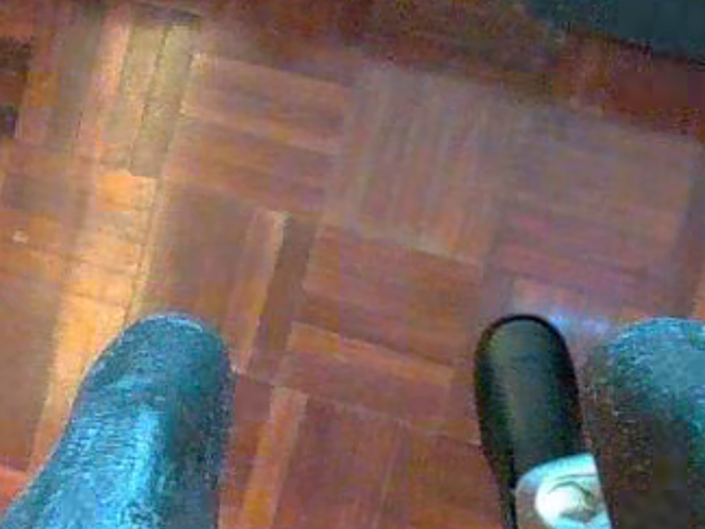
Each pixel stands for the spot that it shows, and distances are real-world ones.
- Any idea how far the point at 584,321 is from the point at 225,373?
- 59.5 cm
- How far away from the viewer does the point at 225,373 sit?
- 10.2 cm
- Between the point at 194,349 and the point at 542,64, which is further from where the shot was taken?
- the point at 542,64
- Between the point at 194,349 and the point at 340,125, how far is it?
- 60.3 cm
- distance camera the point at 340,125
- 68.6 cm
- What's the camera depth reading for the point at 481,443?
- 65.3 cm
